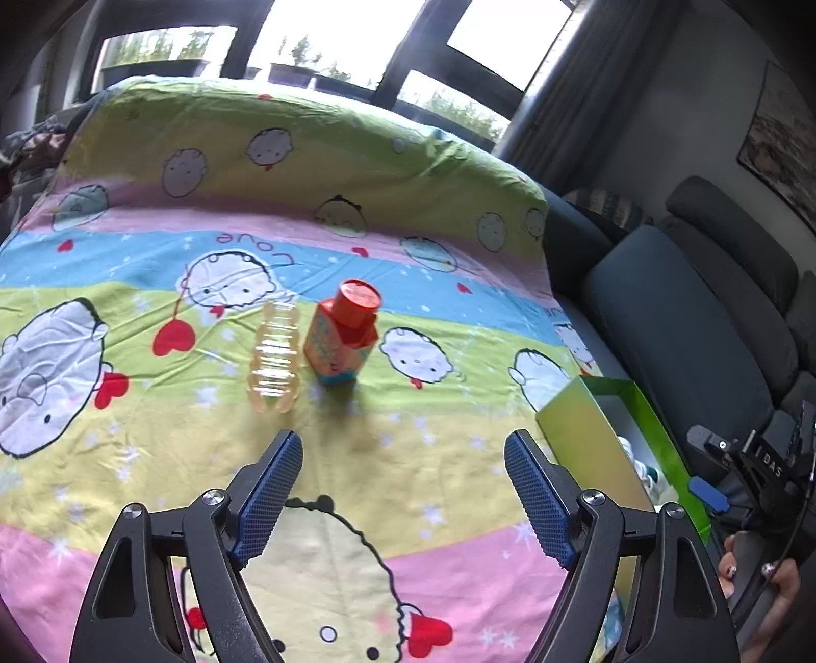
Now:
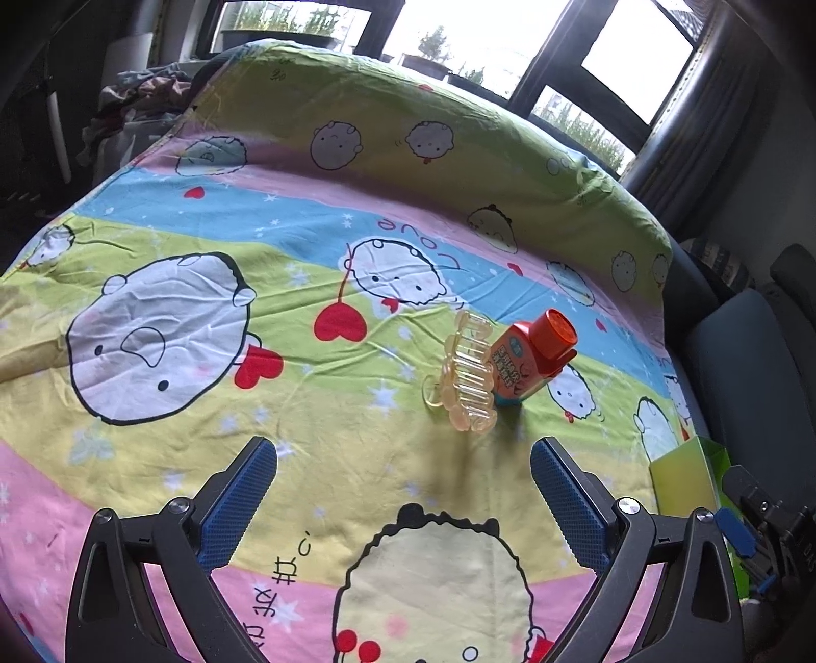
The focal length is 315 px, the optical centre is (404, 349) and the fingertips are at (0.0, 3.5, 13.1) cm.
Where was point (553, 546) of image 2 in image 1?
[409, 517]
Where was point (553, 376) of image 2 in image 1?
[367, 344]
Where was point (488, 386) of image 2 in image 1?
[296, 367]
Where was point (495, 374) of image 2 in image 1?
[316, 355]
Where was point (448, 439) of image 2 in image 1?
[271, 424]
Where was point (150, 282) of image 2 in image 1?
[32, 335]
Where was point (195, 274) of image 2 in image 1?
[63, 321]
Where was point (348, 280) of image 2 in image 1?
[183, 298]
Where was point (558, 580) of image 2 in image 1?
[423, 552]
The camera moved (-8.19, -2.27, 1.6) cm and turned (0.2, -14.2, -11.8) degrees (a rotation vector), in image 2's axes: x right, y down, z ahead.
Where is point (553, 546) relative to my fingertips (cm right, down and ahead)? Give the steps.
Same point in image 1: (409, 517)
Lens distortion: too large to triangulate
Estimated depth ≈ 17.8 cm
Right of the camera ≈ 10.9 cm
Down from the camera ≈ 14.4 cm
From the fingertips = (right, down, depth) - fingertips = (10.9, 14.4, 17.8) - (0.0, 3.5, 13.1) = (10.9, 10.9, 4.7) cm
Between the fingers? no
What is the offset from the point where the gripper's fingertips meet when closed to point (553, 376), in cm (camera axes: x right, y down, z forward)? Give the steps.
Same point in image 1: (367, 344)
Lens distortion: too large to triangulate
Estimated depth ≈ 21.9 cm
Right of the camera ≈ 11.3 cm
Down from the camera ≈ 2.0 cm
From the fingertips = (right, down, depth) - fingertips = (11.3, 2.0, 21.9) - (0.0, 3.5, 13.1) = (11.3, -1.5, 8.8) cm
Between the fingers? no
